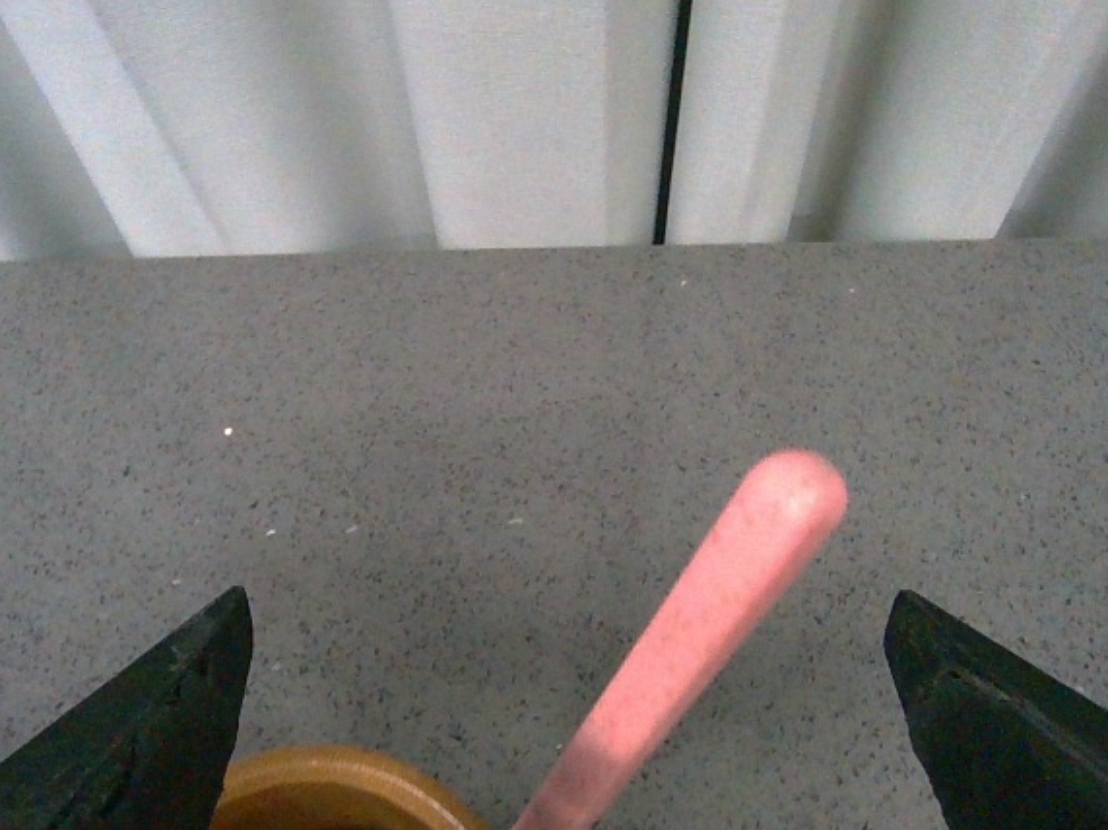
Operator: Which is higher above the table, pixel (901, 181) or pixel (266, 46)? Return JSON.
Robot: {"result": "pixel (266, 46)"}
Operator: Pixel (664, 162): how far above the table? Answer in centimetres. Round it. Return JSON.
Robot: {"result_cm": 4}
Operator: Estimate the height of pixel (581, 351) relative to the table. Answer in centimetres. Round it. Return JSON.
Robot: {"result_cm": 0}
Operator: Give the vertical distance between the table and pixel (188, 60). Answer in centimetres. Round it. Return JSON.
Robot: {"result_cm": 12}
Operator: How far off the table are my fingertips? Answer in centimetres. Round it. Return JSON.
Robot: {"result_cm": 17}
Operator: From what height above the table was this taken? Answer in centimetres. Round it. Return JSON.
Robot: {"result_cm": 26}
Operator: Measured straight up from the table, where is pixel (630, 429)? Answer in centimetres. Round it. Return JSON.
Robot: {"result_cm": 0}
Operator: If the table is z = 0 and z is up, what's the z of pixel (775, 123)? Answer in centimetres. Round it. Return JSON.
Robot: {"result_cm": 7}
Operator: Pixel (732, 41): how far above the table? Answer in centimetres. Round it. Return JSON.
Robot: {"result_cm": 11}
